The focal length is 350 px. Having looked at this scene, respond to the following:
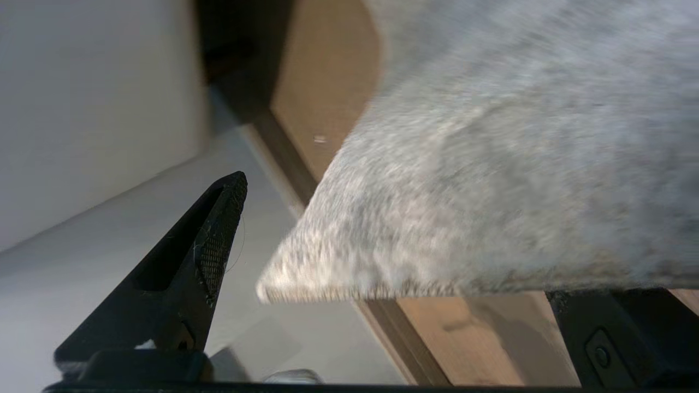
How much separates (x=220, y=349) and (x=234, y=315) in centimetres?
6.2

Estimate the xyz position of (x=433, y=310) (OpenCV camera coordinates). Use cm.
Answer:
(14.0, 19.0, 59.7)

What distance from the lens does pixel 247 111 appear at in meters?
0.701

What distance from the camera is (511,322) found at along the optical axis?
0.431m

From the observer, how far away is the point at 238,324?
636mm

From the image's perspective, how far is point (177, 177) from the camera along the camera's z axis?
2.136 feet

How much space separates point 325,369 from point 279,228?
282 mm

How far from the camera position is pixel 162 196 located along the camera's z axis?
2.100ft

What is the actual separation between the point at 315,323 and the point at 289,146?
35.1 cm

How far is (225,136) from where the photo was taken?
685 millimetres

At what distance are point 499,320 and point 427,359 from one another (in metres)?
0.300

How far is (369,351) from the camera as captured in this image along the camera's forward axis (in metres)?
0.689

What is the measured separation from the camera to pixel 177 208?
2.098 ft

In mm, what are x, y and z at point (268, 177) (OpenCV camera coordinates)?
(-160, -42, 686)

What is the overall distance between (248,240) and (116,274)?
0.738ft

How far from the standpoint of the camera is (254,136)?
2.282 feet

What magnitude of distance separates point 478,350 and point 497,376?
4.3 centimetres

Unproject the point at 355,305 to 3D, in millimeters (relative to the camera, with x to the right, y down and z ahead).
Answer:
(8, 210, 690)
